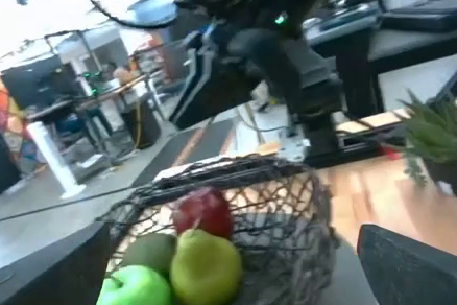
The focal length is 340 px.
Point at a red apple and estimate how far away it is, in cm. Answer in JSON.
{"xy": [203, 206], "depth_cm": 42.2}
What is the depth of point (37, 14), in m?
4.438
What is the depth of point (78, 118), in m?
4.005
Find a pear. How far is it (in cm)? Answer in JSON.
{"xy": [206, 267], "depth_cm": 34.0}
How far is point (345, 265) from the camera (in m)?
0.354
